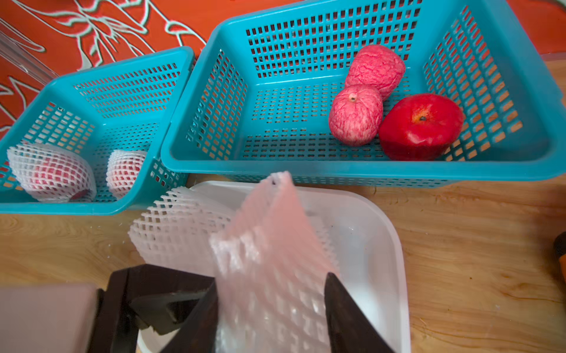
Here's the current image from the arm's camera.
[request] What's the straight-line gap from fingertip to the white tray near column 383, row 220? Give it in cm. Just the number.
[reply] 12.3
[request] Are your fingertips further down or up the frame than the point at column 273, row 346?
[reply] up
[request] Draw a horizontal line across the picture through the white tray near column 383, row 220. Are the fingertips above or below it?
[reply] below
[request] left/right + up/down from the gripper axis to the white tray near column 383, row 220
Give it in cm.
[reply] 9.3 to the right / 2.6 down
